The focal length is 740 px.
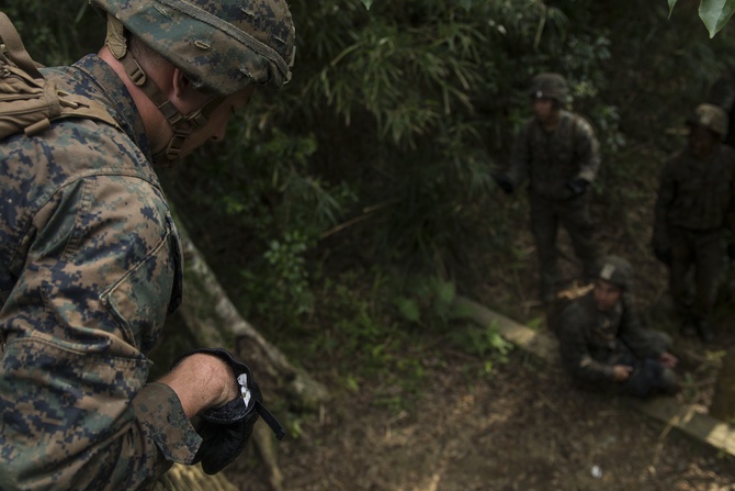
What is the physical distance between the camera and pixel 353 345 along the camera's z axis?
205 inches

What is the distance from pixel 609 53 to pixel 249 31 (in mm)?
5477

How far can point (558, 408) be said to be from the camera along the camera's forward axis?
479 centimetres

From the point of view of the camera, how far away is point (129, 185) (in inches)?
51.1

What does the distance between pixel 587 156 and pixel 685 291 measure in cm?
126

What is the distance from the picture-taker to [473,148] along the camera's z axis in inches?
224

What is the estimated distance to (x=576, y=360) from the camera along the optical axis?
4.65m

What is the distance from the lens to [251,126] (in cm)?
455

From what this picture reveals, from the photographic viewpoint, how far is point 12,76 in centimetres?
137

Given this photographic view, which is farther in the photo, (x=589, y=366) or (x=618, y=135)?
(x=618, y=135)

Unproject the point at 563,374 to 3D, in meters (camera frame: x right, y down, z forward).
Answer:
(1.30, 0.86, 5.02)

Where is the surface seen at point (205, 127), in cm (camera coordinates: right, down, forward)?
(-38, -28, 171)

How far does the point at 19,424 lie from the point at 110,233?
0.34 meters

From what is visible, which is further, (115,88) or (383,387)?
(383,387)

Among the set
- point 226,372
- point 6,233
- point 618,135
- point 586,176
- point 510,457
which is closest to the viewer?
point 6,233

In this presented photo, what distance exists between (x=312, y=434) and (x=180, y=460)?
3.32 metres

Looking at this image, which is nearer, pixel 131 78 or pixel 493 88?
pixel 131 78

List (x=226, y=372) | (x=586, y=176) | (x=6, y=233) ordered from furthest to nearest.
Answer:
(x=586, y=176) → (x=226, y=372) → (x=6, y=233)

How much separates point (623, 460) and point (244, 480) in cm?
221

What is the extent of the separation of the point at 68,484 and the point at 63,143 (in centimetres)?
59

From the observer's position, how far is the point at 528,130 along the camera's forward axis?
5519 millimetres

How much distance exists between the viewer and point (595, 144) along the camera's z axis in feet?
17.7

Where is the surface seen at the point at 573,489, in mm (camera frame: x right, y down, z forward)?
(1148, 1364, 4227)
